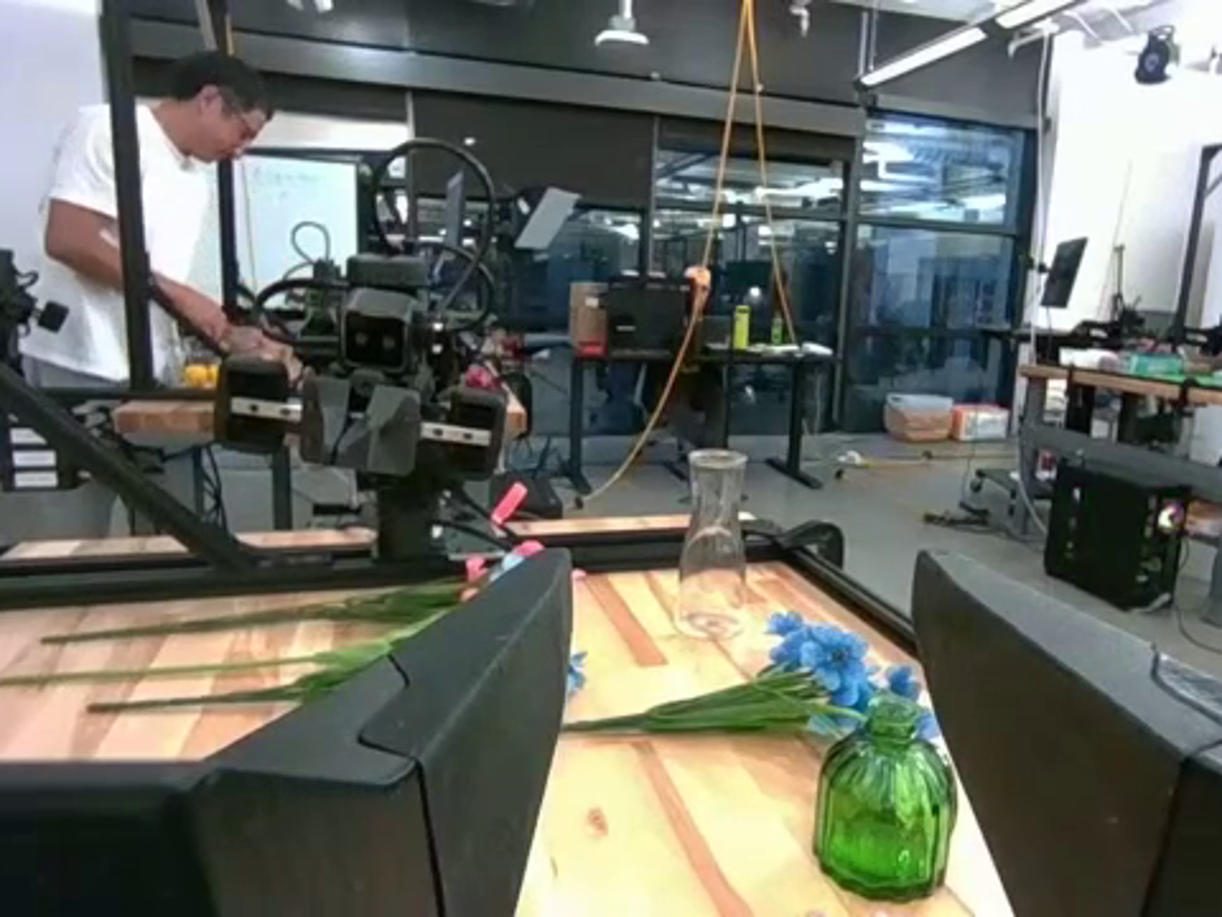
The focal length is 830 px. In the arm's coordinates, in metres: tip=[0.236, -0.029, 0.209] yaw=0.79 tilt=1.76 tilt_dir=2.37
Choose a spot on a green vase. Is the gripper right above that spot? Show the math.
Green vase: pixel (884, 811)
Spot straight below the gripper: below the picture
Offset right in the picture ≈ 0.091 m
Offset up in the picture ≈ 0.235 m
Picture right, in the arm's axes = (cos(yaw), sin(yaw)) = (cos(0.79), sin(0.79)) = (0.704, 0.710)
Picture up, in the arm's axes = (-sin(yaw), cos(yaw)) = (-0.710, 0.704)
Move = offset right × picture right + offset up × picture up = 0.091 × (0.704, 0.710) + 0.235 × (-0.710, 0.704) = (-0.103, 0.230) m
New position = tip + move = (0.236, -0.029) + (-0.103, 0.230) = (0.133, 0.201) m
Distance to move = √((-0.103)² + 0.230²) = 0.252 m
Lined up (within 0.02 m)? 0.252 ≥ 0.02, so no
